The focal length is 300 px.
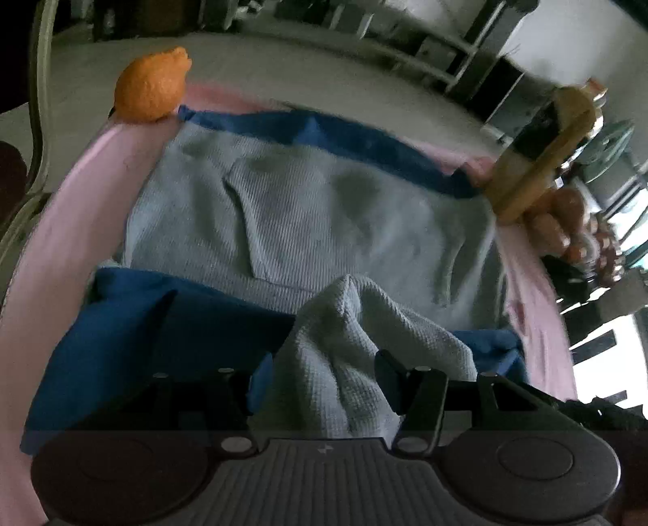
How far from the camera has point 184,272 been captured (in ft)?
0.746

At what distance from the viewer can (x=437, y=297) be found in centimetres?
29.4

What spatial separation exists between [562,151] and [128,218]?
1.685 ft

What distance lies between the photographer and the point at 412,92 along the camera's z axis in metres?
1.612

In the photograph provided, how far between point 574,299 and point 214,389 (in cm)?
66.8

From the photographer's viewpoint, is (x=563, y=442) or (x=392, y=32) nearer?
(x=563, y=442)

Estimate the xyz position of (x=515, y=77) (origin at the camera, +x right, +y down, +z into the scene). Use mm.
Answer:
(1282, -1406, 1374)

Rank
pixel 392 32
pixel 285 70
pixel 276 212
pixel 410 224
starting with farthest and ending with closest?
pixel 392 32
pixel 285 70
pixel 410 224
pixel 276 212

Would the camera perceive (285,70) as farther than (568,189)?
Yes

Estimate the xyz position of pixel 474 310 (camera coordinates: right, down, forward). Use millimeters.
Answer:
(161, 29, 300)

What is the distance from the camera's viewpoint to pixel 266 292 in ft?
0.798

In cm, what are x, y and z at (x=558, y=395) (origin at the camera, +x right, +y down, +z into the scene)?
(31.0, 14.8, 29.4)

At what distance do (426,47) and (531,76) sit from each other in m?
0.770

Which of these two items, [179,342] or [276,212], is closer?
[179,342]

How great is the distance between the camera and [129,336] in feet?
0.549

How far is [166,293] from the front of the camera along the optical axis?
18.6 cm

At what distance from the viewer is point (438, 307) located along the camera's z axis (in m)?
0.289

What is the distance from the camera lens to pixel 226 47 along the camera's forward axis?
4.210 feet

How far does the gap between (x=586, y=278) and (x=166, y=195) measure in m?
0.706

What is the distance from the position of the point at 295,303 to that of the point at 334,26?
202.0 centimetres

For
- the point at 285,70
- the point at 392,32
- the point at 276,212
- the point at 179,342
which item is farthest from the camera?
the point at 392,32

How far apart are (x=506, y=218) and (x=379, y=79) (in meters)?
1.645

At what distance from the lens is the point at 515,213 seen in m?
0.394
